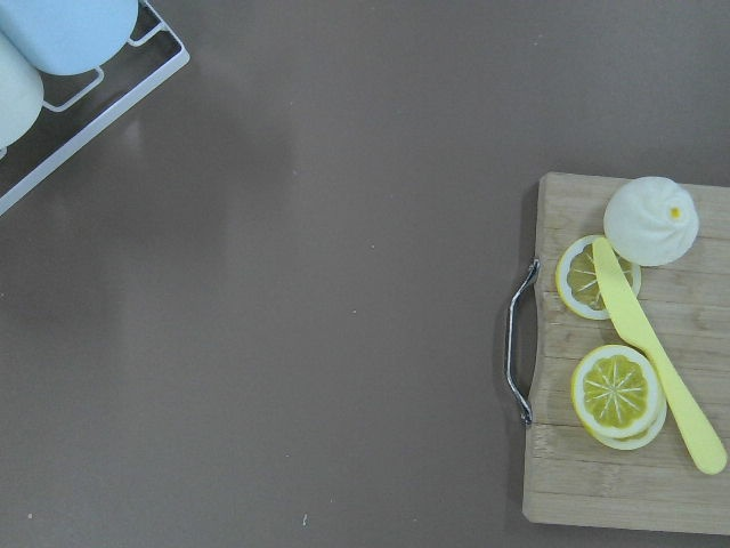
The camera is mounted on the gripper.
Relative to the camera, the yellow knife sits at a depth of 0.346 m.
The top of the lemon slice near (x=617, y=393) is 0.030 m above the table.
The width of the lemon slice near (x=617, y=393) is 0.058 m.
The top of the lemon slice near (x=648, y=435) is 0.026 m above the table.
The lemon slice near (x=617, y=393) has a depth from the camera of 0.344 m.
